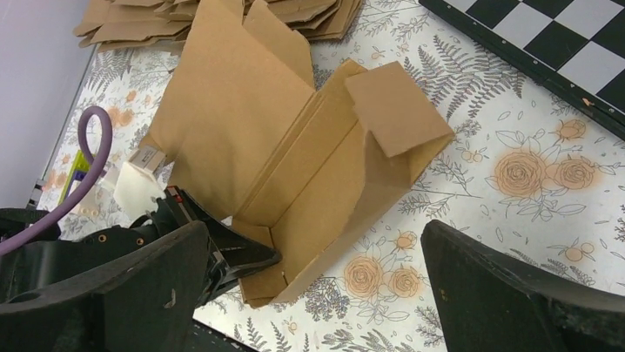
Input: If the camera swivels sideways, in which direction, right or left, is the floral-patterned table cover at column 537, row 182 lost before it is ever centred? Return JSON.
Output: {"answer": "left"}
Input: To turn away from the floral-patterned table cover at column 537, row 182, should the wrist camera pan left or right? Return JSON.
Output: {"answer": "left"}
